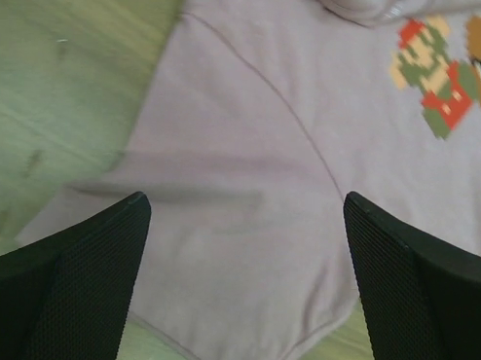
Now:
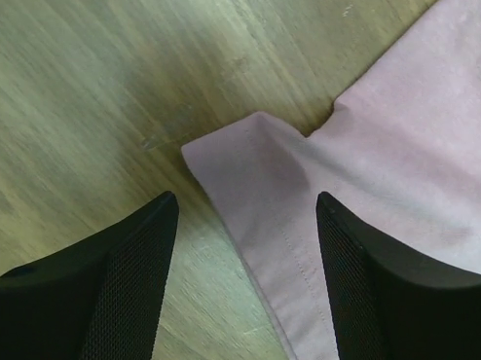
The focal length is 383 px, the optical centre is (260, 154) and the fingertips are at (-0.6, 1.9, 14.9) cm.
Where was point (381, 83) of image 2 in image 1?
[148, 126]
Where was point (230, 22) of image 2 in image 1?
[14, 133]
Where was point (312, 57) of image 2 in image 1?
[88, 130]
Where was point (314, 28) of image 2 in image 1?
[79, 111]
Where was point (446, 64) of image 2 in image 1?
[187, 96]
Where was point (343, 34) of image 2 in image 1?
[103, 107]
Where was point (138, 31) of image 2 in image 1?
out of view
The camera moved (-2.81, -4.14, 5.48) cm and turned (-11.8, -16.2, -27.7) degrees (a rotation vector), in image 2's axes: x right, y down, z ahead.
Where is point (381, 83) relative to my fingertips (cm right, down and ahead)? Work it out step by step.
In image 1: (148, 126)
Lens distortion: small
With the camera's turn undone = (148, 126) rotated by (11.8, 16.2, 27.7) degrees = (298, 25)
Parallax in x = 298 - 381 = -83 px
Pixels from centre = 298 - 260 = 38 px
Depth = (focal length * move right - pixels from centre * move ahead) / parallax = (383 * (-2.81) - 38 * 5.48) / (-83) = (-1076.23 - 208.24) / (-83) = -1284.47 / (-83) = 15.5 cm
Right of the camera = (x - centre x) * depth / focal length = (381 - 260) * 15.5 / 383 = 4.9 cm
Down from the camera = (y - centre y) * depth / focal length = (83 - 154) * 15.5 / 383 = -2.9 cm
From the fingertips = (right, down, depth) - fingertips = (4.9, -2.9, 15.5) - (-0.6, 1.9, 14.9) = (5.5, -4.8, 0.6) cm
Is that point where the fingertips would close? no
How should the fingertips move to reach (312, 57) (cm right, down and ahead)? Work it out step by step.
In image 1: (88, 130)
Lens distortion: small
With the camera's turn undone = (88, 130) rotated by (11.8, 16.2, 27.7) degrees = (245, 4)
Parallax in x = 245 - 312 = -67 px
Pixels from centre = 245 - 260 = -15 px
Depth = (focal length * move right - pixels from centre * move ahead) / parallax = (383 * (-2.81) - (-15) * 5.48) / (-67) = (-1076.23 - (-82.2)) / (-67) = -994.03 / (-67) = 14.8 cm
Right of the camera = (x - centre x) * depth / focal length = (312 - 260) * 14.8 / 383 = 2.0 cm
Down from the camera = (y - centre y) * depth / focal length = (57 - 154) * 14.8 / 383 = -3.7 cm
From the fingertips = (right, down, depth) - fingertips = (2.0, -3.7, 14.8) - (-0.6, 1.9, 14.9) = (2.6, -5.6, -0.1) cm
Is that point where the fingertips would close? no
